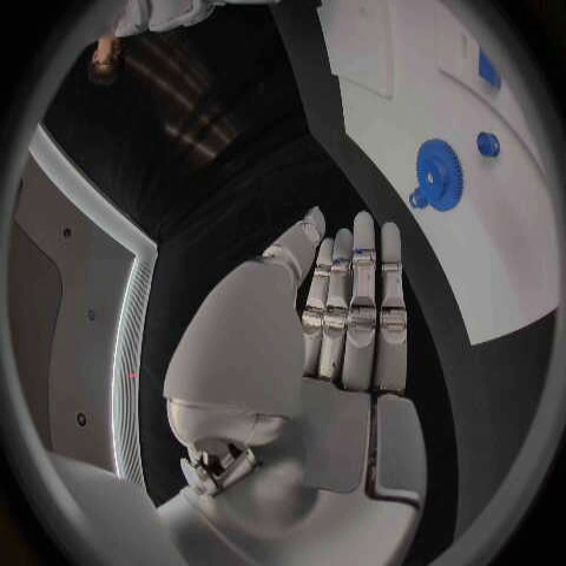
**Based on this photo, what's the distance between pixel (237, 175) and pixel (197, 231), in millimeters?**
499 millimeters

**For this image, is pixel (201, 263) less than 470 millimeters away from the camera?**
no

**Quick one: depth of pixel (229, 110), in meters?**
0.807 meters

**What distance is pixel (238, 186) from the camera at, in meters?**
1.137 meters

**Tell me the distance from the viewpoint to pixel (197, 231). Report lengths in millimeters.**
1181 millimeters

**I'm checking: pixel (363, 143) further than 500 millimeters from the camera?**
no

